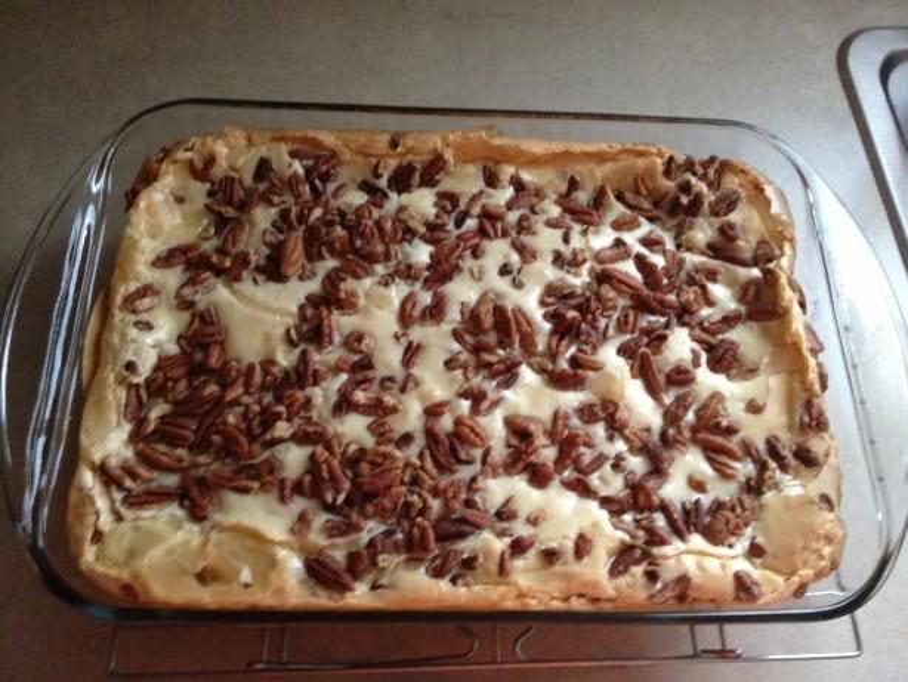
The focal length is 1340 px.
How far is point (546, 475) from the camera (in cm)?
54.3
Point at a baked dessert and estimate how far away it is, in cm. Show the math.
Pixel: (453, 383)
Edge pixels: (92, 372), (820, 389)
Apparent span = sqrt((820 - 92)^2 + (389 - 372)^2) = 728 px
Physical span: about 30.4 cm
Distance = focal length * physical span / apparent span = 1340 * 30.4 / 728 = 56.0 cm
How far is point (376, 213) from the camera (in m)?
0.591
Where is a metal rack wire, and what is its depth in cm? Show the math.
Pixel: (457, 644)
Edge pixels: (114, 650), (859, 638)
Apparent span = sqrt((859 - 114)^2 + (650 - 638)^2) = 745 px
Physical span: about 31.3 cm
Distance = focal length * physical span / apparent span = 1340 * 31.3 / 745 = 56.3 cm
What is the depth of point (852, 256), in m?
0.611
